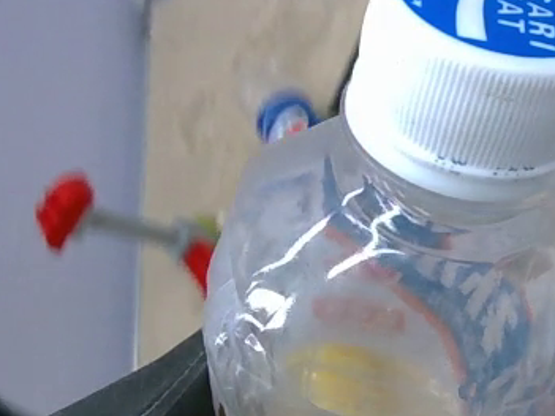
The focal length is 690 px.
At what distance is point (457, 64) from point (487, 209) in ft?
0.068

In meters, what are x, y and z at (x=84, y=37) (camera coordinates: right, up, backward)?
(-0.240, 0.218, -0.956)

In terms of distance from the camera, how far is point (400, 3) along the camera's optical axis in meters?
0.079

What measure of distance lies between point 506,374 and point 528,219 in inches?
0.89

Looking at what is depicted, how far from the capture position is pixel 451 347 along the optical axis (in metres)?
0.090

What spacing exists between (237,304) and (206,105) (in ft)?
2.466

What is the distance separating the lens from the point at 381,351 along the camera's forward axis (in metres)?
0.089

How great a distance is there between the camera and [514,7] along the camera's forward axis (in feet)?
0.265

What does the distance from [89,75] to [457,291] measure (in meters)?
0.915

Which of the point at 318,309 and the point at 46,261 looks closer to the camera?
the point at 318,309

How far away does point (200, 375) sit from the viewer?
0.102 metres

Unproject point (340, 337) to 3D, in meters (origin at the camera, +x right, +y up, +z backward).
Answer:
(0.008, -0.017, -0.090)

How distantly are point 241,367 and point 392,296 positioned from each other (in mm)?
24

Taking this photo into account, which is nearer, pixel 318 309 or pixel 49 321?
pixel 318 309

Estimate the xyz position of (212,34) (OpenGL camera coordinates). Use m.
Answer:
(-0.072, 0.205, -0.854)

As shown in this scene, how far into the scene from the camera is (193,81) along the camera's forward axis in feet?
2.837

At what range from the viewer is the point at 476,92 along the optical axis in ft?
0.243

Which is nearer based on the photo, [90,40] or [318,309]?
[318,309]

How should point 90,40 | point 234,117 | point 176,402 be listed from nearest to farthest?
point 176,402
point 234,117
point 90,40

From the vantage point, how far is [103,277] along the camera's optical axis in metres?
0.900

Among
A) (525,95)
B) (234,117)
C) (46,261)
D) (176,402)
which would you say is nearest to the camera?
(525,95)

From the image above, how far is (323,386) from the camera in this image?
9.1 cm

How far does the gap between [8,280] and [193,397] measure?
30.65 inches
